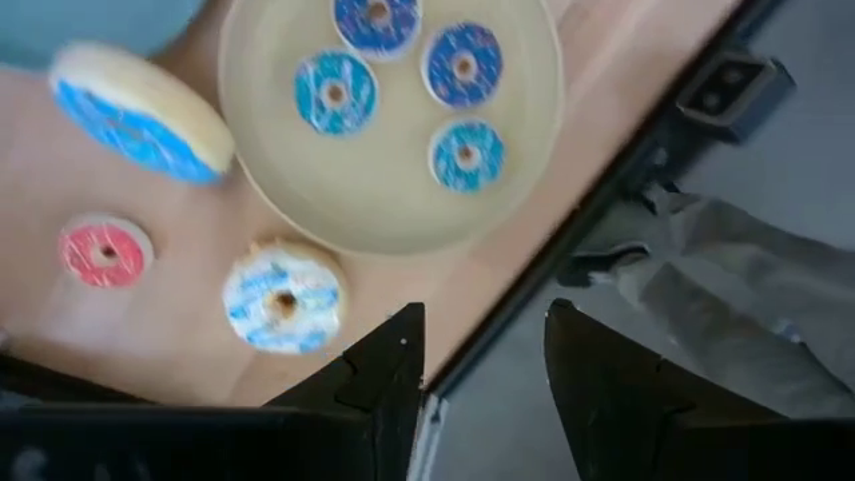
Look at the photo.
<question>In the image, which direction should the blue-and-cream donut seen at [337, 87] be nudged to increase its distance from the pink donut seen at [104, 246], left or right?
(1) left (2) right</question>
<answer>2</answer>
<question>Ranked by vertical place in the image, with rank 1 nearest the top edge, which of the blue sprinkled donut seen at [461, 60] or the pink donut seen at [104, 246] has the lower-numbered rank?
(1) the blue sprinkled donut (2) the pink donut</question>
<answer>1</answer>
<question>If the pink donut seen at [104, 246] and the blue sprinkled donut seen at [461, 60] got mixed up and traded places, where would the pink donut seen at [104, 246] sit relative to the blue sprinkled donut seen at [461, 60] afterward, left or right?
(1) right (2) left</question>
<answer>1</answer>
<question>If the arm picks up the blue sprinkled donut seen at [461, 60] and sets it down on the white blue-striped donut seen at [283, 291], is its sideways motion in the image rightward?
(1) no (2) yes</question>
<answer>1</answer>
